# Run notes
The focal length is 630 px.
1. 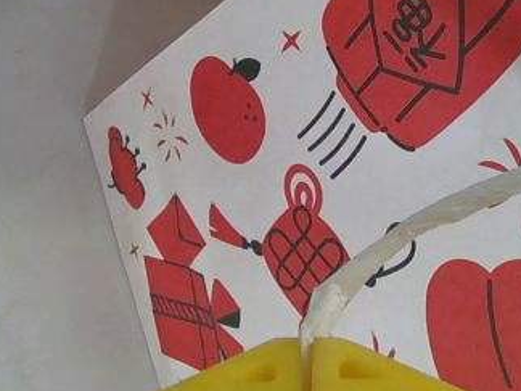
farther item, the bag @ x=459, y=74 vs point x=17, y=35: point x=17, y=35
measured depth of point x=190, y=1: 34.2 cm
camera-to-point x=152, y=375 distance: 29.2 cm
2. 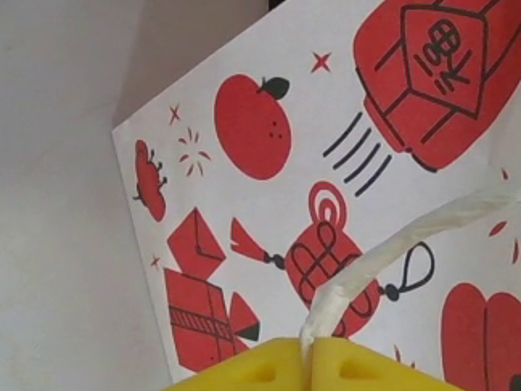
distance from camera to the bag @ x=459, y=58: 15.8 cm
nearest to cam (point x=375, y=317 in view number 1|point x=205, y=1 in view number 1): point x=375, y=317 in view number 1
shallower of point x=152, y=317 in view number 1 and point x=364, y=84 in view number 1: point x=364, y=84 in view number 1
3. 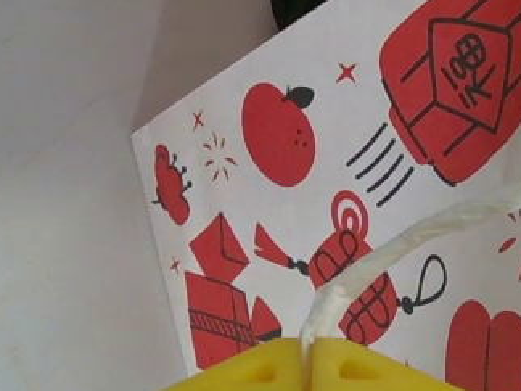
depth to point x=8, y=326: 26.4 cm
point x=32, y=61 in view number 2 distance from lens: 29.2 cm
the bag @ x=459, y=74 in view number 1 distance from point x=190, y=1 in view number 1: 22.3 cm
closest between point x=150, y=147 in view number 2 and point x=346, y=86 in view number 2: point x=346, y=86 in view number 2
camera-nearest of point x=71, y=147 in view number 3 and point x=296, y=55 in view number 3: point x=296, y=55 in view number 3
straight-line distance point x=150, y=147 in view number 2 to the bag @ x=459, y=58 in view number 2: 15.1 cm
